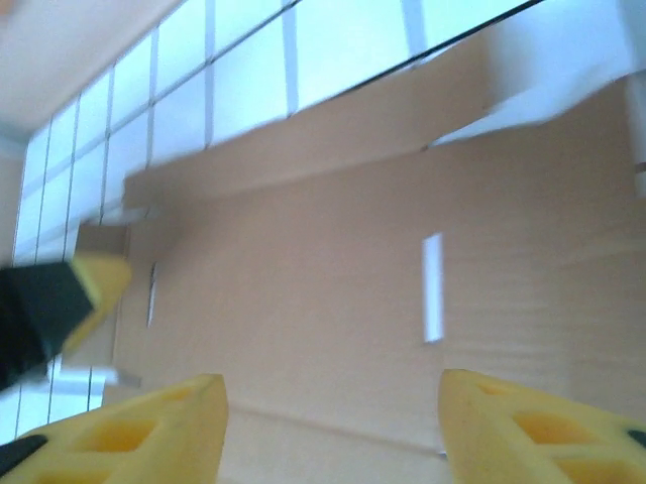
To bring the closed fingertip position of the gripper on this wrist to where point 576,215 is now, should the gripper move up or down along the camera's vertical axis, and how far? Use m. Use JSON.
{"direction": "up", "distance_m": 0.048}

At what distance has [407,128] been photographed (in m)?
0.237

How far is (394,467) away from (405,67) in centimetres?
23.1

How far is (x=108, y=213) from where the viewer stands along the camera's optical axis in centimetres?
45.8

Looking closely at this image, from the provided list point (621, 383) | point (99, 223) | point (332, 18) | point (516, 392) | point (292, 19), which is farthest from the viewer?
point (99, 223)

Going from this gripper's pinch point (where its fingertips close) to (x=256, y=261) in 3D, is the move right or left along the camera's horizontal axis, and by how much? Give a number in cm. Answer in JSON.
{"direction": "left", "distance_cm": 5.1}

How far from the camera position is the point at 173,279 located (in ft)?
1.179

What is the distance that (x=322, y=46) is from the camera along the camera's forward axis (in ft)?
0.949

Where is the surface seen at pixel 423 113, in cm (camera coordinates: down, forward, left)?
(-7.7, 23.2, -5.9)

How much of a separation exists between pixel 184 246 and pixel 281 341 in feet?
0.472

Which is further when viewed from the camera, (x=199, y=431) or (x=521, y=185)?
(x=521, y=185)

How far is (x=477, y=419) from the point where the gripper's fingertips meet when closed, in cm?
3.4

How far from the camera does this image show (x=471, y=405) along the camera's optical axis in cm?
7.3

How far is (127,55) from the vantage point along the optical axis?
19.32 inches

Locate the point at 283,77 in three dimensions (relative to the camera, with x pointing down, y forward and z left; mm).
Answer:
(-132, 310, 31)

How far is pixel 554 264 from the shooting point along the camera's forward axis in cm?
18.0

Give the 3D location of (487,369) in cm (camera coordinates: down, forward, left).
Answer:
(5.9, 19.1, -7.9)

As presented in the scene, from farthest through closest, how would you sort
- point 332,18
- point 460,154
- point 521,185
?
point 332,18 > point 460,154 > point 521,185

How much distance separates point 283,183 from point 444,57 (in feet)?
0.439

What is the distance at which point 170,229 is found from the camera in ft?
1.230

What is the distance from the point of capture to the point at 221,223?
32.9 centimetres

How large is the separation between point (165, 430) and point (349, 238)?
19.3cm

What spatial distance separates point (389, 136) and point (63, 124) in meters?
0.567

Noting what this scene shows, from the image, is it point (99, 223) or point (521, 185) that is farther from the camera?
point (99, 223)

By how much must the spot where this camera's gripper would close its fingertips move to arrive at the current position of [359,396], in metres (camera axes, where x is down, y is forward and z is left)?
(0.052, 0.136, -0.019)

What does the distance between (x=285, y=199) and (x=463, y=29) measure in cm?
15.4

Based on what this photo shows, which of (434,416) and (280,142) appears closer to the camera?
(434,416)
